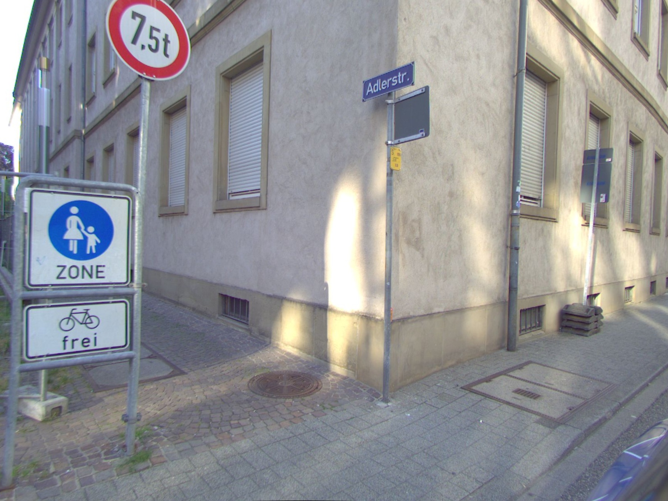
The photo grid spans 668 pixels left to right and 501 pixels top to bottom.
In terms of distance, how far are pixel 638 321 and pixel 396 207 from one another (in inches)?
270

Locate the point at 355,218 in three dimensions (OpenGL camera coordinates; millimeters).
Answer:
(226, 327, -4486)

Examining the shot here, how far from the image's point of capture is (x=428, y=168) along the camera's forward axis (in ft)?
14.7

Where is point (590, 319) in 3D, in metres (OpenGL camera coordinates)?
(4.12, -1.08, -7.03)

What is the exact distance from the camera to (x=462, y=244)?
5.01 m

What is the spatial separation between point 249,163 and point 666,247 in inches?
540

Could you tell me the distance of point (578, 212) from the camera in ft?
25.2

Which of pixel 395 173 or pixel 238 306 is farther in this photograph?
pixel 238 306

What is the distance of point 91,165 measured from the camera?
49.6 feet

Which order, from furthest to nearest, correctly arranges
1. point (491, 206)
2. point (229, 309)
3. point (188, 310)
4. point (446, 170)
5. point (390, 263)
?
point (188, 310)
point (229, 309)
point (491, 206)
point (446, 170)
point (390, 263)

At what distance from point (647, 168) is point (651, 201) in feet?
3.16

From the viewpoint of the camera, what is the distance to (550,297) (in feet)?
22.7

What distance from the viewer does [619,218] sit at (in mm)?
9554

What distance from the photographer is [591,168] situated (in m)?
7.32

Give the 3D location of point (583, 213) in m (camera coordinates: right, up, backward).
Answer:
(4.50, 0.64, -7.84)

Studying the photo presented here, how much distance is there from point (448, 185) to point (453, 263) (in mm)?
860

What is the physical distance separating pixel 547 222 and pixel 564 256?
3.15 feet

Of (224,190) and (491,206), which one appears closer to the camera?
(491,206)

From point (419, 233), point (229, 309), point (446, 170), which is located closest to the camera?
point (419, 233)

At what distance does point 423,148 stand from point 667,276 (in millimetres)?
13450

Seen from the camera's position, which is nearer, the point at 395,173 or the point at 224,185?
the point at 395,173

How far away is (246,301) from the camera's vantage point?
6.29m

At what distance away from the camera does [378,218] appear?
4.22 meters
